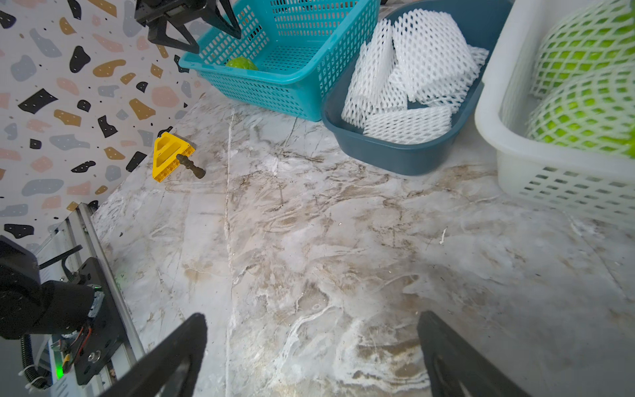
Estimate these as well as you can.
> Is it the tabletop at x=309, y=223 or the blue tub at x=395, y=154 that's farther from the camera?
The tabletop.
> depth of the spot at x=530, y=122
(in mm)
209 mm.
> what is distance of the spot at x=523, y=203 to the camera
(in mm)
217 mm.
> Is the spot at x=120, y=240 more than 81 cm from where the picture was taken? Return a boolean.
False
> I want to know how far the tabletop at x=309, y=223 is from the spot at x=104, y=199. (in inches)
23.6 in.
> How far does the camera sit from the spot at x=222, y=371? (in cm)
24.3 cm.
